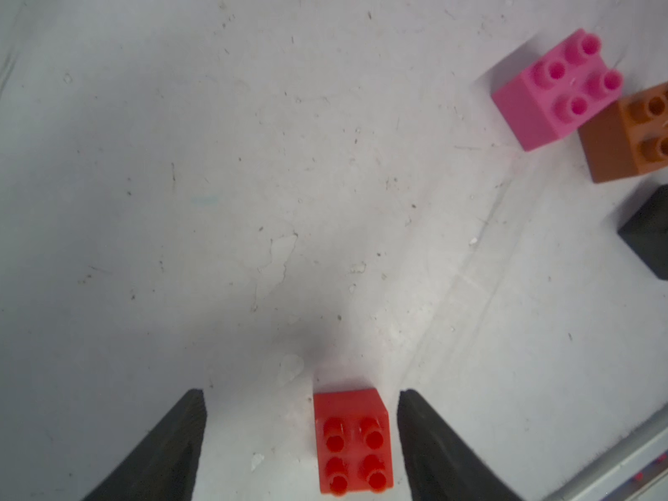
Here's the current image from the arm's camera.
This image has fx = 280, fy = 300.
- are my fingertips left of the red lego brick at (351, 416)? Write 1 for yes and 0 for no.
- 1
- To reach the red lego brick at (351, 416), which way would the pink brick at (568, 86) need to slide across the image, right or left?
- Left.
- On screen, must the red lego brick at (351, 416) move down or up to reach the pink brick at (568, 86)?
- Up.
